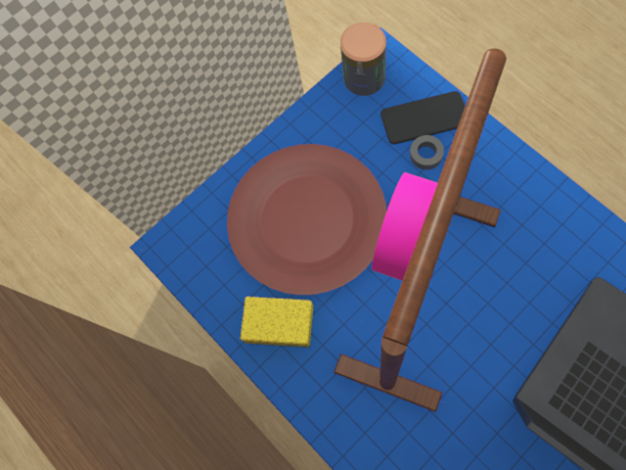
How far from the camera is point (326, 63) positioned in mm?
2134

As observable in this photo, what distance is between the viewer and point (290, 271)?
95.4 cm

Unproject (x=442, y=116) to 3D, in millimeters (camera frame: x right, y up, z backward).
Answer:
(221, 203, -1017)

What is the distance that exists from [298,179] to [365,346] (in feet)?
0.975

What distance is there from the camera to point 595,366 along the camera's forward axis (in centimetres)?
85.7

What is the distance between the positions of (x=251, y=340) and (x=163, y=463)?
0.202 m

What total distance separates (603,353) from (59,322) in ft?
2.676

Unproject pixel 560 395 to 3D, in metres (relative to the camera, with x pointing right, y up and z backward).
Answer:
(0.358, -0.231, -0.849)

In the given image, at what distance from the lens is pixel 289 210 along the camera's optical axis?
99.4cm

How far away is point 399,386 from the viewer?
878 mm

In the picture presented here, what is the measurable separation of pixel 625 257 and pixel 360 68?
51.5 cm

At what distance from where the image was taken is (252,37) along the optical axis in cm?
138.9

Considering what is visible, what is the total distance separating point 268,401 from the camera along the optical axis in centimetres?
177.9

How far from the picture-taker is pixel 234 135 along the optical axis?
1629 millimetres

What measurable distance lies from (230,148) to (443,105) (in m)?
0.781

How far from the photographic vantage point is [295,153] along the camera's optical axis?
101.6 centimetres

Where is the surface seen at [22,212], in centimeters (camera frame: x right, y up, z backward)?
(-96.5, 7.4, -206.1)
